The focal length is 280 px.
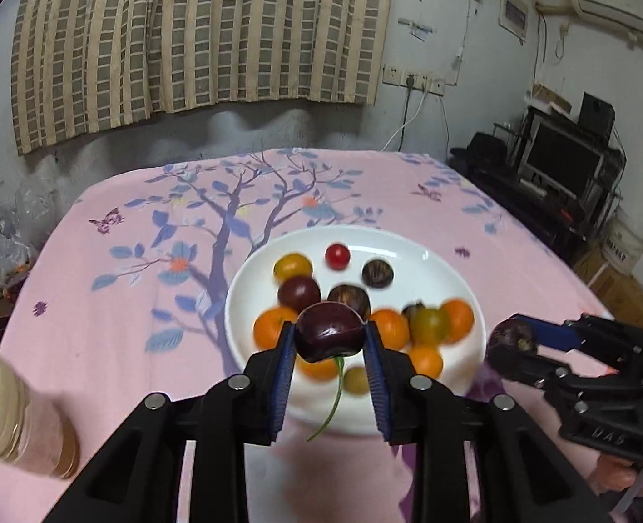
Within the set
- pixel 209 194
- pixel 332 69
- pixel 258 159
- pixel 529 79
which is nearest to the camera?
pixel 209 194

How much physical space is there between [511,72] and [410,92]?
2.341 feet

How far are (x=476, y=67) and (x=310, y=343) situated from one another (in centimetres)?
152.7

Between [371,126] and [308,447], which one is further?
[371,126]

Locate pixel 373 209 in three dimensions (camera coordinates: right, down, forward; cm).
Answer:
(8.9, -8.9, 46.5)

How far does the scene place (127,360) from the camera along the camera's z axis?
210mm

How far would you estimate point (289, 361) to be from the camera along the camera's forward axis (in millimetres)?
106

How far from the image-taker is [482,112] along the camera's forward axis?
1.142 meters

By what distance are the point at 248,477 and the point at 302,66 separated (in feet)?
3.520

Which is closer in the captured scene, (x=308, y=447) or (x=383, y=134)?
(x=308, y=447)

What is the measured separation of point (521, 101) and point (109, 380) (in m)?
1.923

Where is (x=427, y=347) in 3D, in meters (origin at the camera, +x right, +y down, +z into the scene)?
(0.088, 0.072, 0.214)

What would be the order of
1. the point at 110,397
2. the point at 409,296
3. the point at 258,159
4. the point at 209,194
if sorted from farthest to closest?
the point at 258,159 > the point at 209,194 > the point at 409,296 > the point at 110,397

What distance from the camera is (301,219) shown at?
1.364 feet

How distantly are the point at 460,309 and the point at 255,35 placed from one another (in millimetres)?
924

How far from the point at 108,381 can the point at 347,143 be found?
114.8 cm

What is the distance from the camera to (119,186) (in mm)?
447

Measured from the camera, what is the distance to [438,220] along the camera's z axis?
1.510ft

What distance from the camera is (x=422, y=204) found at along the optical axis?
0.502 metres

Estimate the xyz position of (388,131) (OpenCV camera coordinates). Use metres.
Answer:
(0.292, -0.573, 1.121)

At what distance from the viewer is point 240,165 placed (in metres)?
0.541

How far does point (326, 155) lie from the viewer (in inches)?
24.67
